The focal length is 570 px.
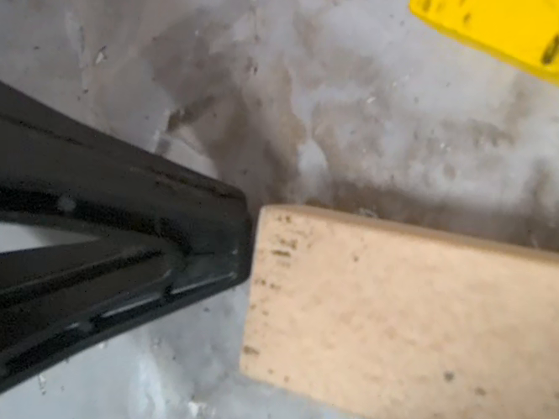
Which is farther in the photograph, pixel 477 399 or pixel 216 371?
pixel 216 371

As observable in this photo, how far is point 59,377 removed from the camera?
0.165 m

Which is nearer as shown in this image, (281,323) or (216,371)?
(281,323)

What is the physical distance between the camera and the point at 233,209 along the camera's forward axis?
0.367ft

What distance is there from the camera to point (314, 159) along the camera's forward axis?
117 millimetres

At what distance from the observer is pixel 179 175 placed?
11.2 centimetres

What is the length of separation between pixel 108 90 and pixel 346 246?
0.294 ft

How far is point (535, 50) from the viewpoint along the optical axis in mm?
75

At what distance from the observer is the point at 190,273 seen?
116 millimetres

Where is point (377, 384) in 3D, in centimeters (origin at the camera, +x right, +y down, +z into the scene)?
(1.6, 2.6, 9.1)

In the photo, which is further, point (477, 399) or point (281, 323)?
point (281, 323)

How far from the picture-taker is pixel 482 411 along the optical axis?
0.081m

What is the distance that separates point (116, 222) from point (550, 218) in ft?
0.243

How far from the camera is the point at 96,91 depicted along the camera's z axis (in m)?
0.160

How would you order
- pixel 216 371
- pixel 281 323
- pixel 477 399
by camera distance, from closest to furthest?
pixel 477 399, pixel 281 323, pixel 216 371

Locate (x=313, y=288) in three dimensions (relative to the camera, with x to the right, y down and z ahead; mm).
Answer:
(7, 12, 98)

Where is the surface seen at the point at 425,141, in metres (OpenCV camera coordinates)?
(0.028, -0.012, 0.102)

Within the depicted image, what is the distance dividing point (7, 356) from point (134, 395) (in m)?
0.041

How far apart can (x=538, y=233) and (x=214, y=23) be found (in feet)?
0.282

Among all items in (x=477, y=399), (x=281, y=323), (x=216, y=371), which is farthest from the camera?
(x=216, y=371)

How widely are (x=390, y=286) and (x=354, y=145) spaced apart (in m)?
0.032

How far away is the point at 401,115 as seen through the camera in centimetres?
10.5
